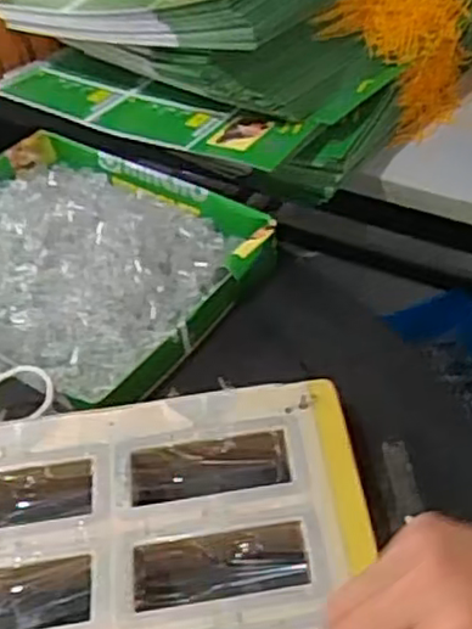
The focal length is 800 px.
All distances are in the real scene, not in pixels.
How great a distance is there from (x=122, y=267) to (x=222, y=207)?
10.0 cm

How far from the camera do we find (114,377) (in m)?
0.552

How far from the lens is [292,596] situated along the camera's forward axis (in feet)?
1.341

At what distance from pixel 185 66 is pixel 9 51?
0.275m

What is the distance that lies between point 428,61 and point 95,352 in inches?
15.53

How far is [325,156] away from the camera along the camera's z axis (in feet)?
2.159

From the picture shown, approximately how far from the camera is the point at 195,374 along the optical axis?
54.6 centimetres

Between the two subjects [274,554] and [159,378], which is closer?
[274,554]

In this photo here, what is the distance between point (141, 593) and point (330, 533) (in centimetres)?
10.3

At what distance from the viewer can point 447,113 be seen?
29.53 inches

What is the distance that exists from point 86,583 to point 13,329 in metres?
0.224

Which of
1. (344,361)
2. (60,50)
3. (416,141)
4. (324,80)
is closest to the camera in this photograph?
(344,361)

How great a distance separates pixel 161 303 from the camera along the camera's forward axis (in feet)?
1.948

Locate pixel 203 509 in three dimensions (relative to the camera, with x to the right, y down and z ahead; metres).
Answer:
(-0.018, 0.108, 0.449)

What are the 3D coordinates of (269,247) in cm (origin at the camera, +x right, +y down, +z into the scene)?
(2.6, -5.1, 61.8)

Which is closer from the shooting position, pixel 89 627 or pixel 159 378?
pixel 89 627

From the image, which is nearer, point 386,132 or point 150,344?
point 150,344

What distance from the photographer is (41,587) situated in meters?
0.428

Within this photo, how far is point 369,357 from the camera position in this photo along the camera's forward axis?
55.4cm

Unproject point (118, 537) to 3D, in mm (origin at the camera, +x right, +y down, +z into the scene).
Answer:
(-63, 121, 441)

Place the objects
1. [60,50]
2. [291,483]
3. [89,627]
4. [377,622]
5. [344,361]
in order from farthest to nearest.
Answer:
1. [60,50]
2. [344,361]
3. [291,483]
4. [89,627]
5. [377,622]

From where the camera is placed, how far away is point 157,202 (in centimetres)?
67.6

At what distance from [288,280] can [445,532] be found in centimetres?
33.5
